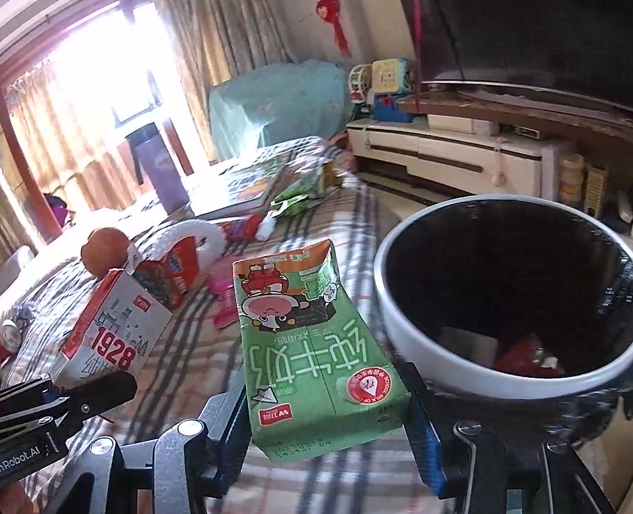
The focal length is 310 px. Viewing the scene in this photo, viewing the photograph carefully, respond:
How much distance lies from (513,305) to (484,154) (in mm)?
956

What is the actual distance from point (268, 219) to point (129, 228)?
44.9cm

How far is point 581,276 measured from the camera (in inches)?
7.90

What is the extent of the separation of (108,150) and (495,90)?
12.704ft

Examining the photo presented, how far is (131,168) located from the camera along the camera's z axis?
328.1 centimetres

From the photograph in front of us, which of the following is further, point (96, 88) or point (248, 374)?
point (96, 88)

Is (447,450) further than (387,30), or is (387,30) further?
(387,30)

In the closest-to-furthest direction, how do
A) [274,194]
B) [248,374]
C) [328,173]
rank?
[248,374] < [328,173] < [274,194]

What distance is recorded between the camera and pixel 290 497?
0.123 m

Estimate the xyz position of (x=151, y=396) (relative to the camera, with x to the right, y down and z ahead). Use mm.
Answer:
(-132, 107, 207)

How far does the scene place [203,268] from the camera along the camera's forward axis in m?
0.332

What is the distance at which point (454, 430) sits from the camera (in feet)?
0.229

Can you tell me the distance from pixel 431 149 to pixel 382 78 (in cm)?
53.1

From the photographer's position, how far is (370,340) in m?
0.100

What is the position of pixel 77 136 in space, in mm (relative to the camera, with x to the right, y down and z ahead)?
(-2839, -1512, 2746)

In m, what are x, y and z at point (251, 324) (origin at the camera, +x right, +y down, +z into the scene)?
(-0.024, 0.024, 0.112)

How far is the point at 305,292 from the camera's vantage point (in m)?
0.122

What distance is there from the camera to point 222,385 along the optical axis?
20.0 centimetres

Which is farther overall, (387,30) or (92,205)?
(92,205)

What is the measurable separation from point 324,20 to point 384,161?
109.9 cm

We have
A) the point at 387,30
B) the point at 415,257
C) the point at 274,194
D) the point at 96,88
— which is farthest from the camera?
the point at 96,88

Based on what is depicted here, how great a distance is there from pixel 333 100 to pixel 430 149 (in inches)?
29.56

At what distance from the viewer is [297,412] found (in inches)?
3.31
